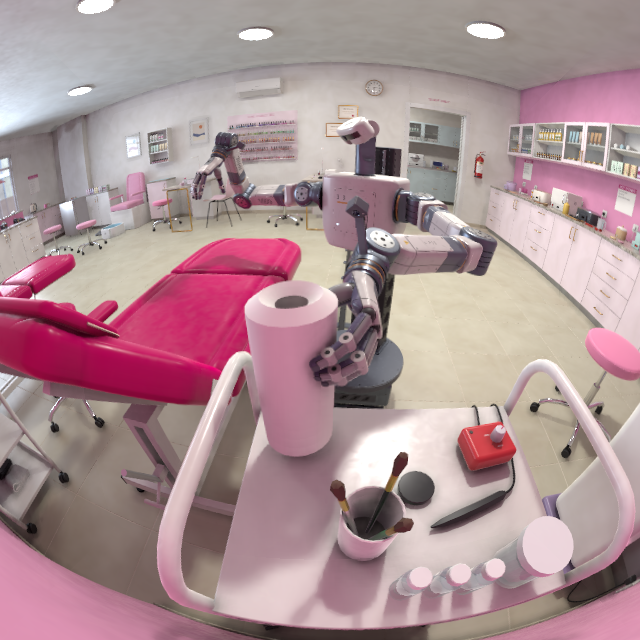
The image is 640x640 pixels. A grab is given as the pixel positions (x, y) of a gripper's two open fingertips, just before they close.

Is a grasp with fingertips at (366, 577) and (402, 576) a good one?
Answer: No

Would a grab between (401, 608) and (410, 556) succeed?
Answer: No

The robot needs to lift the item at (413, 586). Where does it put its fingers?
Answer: [[393, 588], [432, 584]]

